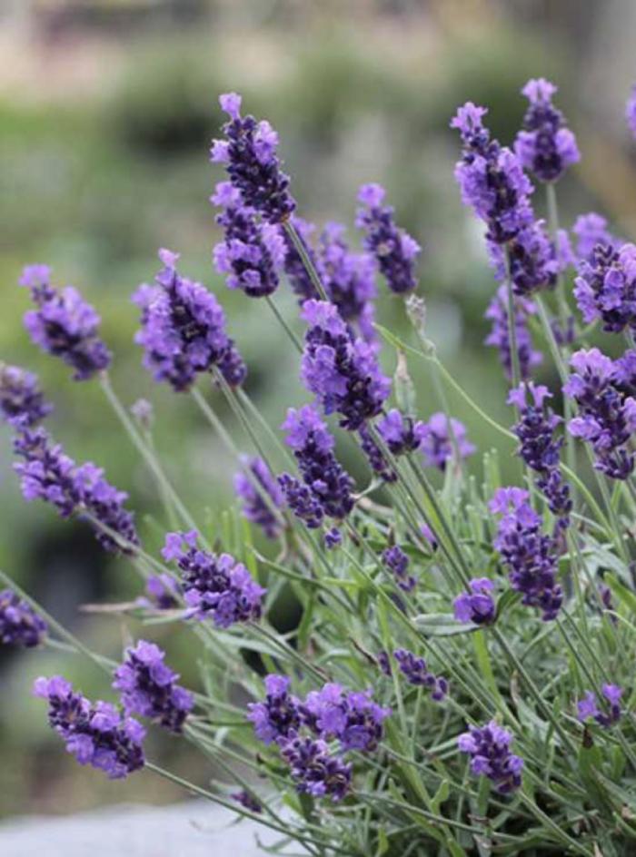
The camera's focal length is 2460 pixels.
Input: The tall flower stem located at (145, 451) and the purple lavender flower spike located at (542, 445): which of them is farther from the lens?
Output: tall flower stem
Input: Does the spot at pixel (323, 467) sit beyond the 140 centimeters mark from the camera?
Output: No.
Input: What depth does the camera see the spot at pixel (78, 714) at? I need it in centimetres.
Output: 61.8
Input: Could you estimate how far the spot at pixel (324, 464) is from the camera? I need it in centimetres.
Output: 60.8
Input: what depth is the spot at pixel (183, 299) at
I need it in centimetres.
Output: 61.9
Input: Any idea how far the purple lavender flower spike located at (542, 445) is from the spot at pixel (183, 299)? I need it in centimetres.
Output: 9.7
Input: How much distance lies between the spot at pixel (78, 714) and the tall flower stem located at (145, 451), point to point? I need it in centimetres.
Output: 16.7
